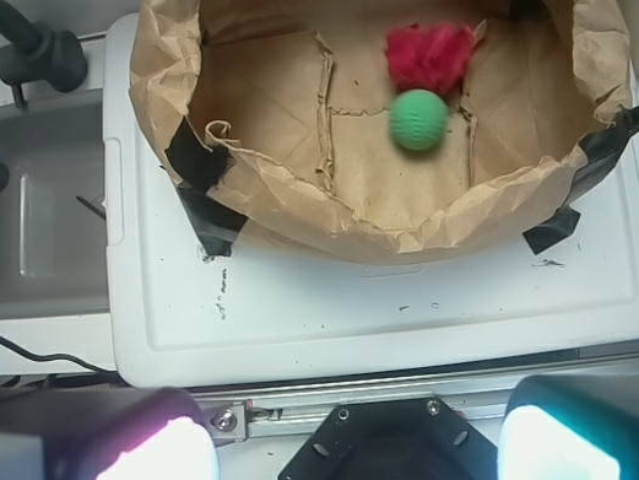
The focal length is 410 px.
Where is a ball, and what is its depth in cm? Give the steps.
Position in the image: (417, 120)
Endpoints: (418, 90), (418, 151)
Apparent size = 151 − 90 = 61 px
True size ≈ 4.0 cm
Distance = focal length × true size ÷ apparent size = 410 × 4.0 ÷ 61 = 26.9 cm
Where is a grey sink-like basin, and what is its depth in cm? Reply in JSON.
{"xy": [30, 216], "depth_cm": 31.3}
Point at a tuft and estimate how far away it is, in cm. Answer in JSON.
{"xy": [429, 55], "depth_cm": 26.1}
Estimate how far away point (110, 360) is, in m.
0.29
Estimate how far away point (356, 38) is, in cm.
29.7
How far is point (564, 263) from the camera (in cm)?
27.9
